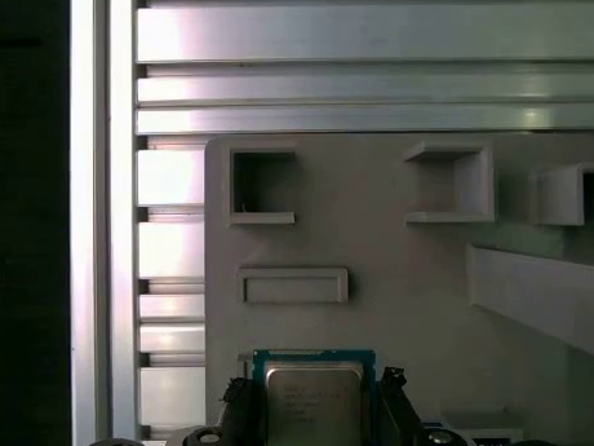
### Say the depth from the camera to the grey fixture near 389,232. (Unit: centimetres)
Somewhere near 27.8 cm.

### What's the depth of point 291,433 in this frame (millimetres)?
Roughly 154 mm from the viewpoint.

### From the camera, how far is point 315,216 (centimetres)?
27.8 cm or so.

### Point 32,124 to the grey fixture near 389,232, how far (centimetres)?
107.6 cm or so.

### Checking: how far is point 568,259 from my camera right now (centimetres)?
I'd estimate 28.3 cm.

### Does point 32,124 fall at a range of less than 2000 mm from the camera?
yes

